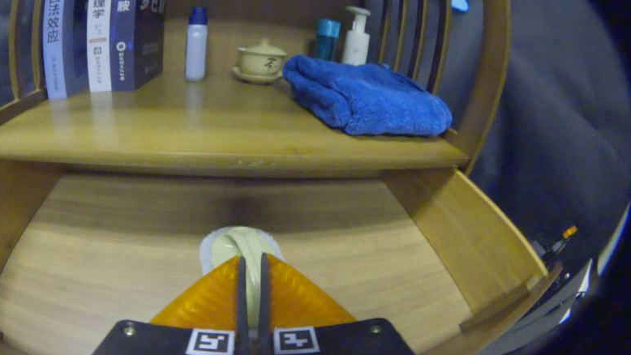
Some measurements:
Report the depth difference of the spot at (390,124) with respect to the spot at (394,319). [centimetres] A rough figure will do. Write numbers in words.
Five centimetres
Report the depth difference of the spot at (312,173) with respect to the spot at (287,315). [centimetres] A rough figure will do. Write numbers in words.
Twenty-eight centimetres
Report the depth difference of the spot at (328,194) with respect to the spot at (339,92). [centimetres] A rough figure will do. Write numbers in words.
Eleven centimetres
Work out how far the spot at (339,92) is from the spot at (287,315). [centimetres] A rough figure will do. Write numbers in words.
Twenty-two centimetres
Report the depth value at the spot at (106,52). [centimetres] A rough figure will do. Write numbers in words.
Twenty-two centimetres
